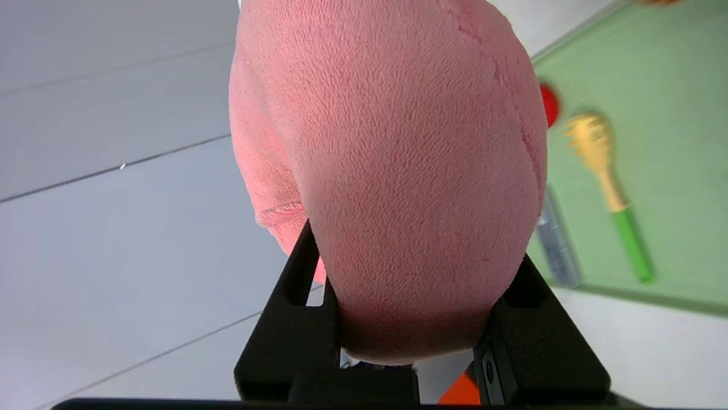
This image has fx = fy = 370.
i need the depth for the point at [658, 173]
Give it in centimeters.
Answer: 32.2
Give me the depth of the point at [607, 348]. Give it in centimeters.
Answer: 42.3
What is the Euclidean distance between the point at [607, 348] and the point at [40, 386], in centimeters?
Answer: 97.7
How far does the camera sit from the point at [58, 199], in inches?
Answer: 27.6
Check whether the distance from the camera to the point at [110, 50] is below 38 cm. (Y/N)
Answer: N
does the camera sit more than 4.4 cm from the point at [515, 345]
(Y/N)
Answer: Y
